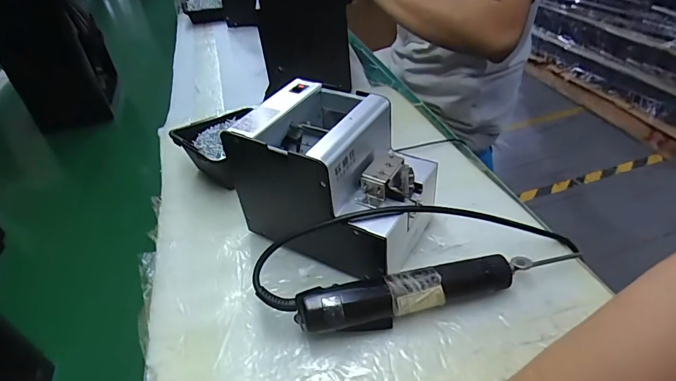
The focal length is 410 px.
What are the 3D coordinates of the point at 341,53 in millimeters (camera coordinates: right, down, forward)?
(6, -231, 700)

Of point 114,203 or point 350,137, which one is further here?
point 114,203

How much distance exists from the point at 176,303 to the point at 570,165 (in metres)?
1.736

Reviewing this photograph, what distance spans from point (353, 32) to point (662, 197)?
131.9cm

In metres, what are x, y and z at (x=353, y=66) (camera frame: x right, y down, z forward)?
(0.032, -0.253, 0.843)

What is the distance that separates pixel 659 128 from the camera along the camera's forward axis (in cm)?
167.3

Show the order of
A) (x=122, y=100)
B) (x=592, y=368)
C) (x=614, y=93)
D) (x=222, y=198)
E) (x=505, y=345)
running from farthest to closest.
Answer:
(x=614, y=93) > (x=122, y=100) > (x=222, y=198) > (x=505, y=345) > (x=592, y=368)

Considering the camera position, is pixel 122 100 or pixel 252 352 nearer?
pixel 252 352

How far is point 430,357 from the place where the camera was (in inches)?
13.96

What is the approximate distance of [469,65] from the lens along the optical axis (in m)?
0.888

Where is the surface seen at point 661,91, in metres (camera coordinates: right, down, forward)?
(1.311, -0.401, 1.675)

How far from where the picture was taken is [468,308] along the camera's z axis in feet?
1.267

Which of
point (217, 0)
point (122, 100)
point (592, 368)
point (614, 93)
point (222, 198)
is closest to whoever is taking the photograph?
point (592, 368)

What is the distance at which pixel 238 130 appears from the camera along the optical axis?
39.4 centimetres

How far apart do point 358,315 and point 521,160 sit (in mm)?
1586

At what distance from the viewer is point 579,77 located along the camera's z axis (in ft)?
6.510

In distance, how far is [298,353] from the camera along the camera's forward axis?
1.209ft

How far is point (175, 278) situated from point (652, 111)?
1.961 metres

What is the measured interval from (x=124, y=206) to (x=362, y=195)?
76.5 centimetres

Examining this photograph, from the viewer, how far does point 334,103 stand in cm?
45.7

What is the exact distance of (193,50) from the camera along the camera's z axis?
1.022 m

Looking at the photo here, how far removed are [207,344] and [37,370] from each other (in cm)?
15.7

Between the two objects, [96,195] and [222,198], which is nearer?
[222,198]
